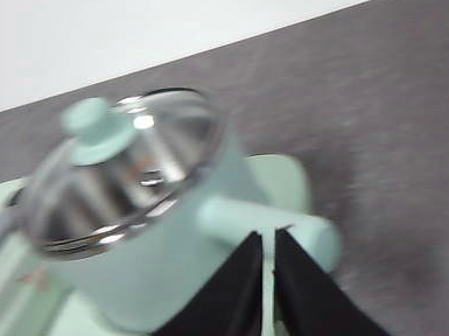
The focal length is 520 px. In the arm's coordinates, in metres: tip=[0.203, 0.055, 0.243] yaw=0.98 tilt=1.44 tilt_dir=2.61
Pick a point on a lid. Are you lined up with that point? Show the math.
Lid: pixel (123, 165)
Where the gripper would land if lowered vertically: below the picture
Gap right in the picture ≈ -0.135 m
Gap up in the picture ≈ 0.202 m
Picture right, in the arm's axes = (cos(yaw), sin(yaw)) = (cos(0.98), sin(0.98)) = (0.557, 0.830)
Picture up, in the arm's axes = (-sin(yaw), cos(yaw)) = (-0.830, 0.557)
Move = gap right × picture right + gap up × picture up = -0.135 × (0.557, 0.830) + 0.202 × (-0.830, 0.557) = (-0.243, 0.000) m
Goal = tip + move = (0.203, 0.055) + (-0.243, 0.000) = (-0.040, 0.055) m
Distance to move = √((-0.243)² + 0.000²) = 0.243 m
Lined up (within 0.02 m)? 0.243 ≥ 0.02, so no
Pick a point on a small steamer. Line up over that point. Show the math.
Small steamer: pixel (165, 252)
Where the gripper would land if lowered vertically: below the picture
Gap right in the picture ≈ -0.111 m
Gap up in the picture ≈ 0.141 m
Picture right, in the arm's axes = (cos(yaw), sin(yaw)) = (cos(0.98), sin(0.98)) = (0.557, 0.830)
Picture up, in the arm's axes = (-sin(yaw), cos(yaw)) = (-0.830, 0.557)
Move = gap right × picture right + gap up × picture up = -0.111 × (0.557, 0.830) + 0.141 × (-0.830, 0.557) = (-0.179, -0.014) m
Goal = tip + move = (0.203, 0.055) + (-0.179, -0.014) = (0.024, 0.041) m
Distance to move = √((-0.179)² + (-0.014)²) = 0.180 m
Lined up to begin with (within 0.02 m)? 0.180 ≥ 0.02, so no
